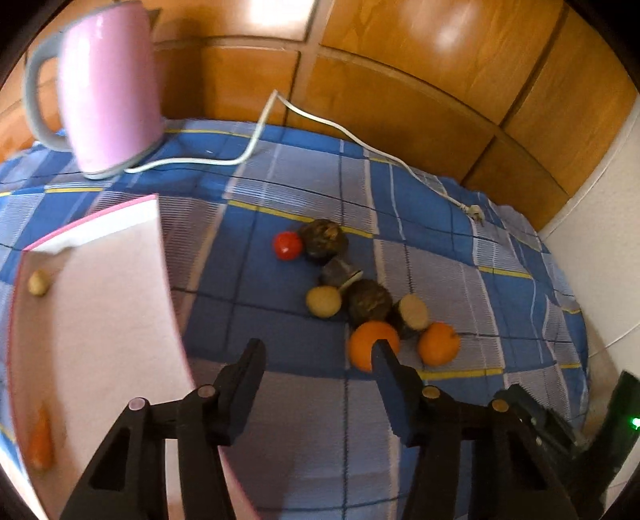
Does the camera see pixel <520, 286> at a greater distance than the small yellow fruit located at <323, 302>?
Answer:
Yes.
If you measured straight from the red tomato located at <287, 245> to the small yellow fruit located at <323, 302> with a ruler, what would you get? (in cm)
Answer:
Roughly 6.0 cm.
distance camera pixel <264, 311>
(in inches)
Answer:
Roughly 7.5 in.
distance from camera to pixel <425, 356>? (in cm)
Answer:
Roughly 19.6 cm.
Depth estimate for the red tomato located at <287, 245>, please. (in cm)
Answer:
Roughly 21.1 cm.
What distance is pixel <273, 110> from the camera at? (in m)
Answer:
Roughly 0.346 m.
